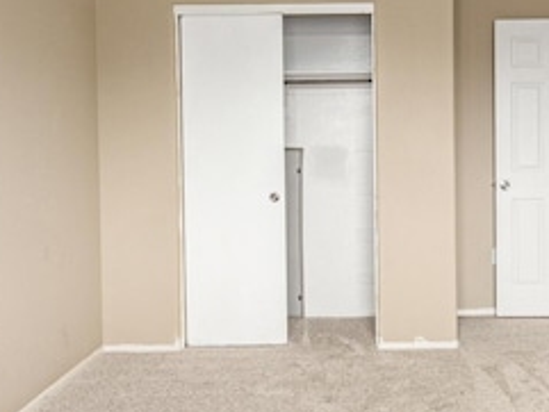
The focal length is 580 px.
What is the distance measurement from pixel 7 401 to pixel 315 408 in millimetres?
1291

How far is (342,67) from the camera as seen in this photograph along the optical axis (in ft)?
12.0

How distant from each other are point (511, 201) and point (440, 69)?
111 cm

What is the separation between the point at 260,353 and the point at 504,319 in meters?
1.56

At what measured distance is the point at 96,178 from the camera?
3.46 metres

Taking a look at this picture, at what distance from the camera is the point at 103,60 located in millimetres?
3396

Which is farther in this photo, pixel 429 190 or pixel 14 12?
pixel 429 190

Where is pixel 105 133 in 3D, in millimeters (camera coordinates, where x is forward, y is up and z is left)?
(3451, 438, 915)

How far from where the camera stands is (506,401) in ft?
8.57

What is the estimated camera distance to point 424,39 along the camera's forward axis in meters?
3.05

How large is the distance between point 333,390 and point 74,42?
7.23ft

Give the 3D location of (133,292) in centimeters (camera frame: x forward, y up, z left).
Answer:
(354, -46, 75)

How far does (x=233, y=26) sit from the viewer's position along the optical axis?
10.8 feet

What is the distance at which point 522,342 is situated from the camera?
10.7ft

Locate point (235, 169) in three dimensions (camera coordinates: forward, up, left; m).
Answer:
(3.42, 0.23, 0.19)

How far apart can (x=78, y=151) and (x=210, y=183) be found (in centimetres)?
71

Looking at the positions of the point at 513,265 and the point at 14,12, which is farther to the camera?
the point at 513,265

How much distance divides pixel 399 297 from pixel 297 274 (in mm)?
851

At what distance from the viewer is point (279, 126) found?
131 inches

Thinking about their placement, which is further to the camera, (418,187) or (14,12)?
(418,187)

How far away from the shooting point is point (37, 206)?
2908 millimetres
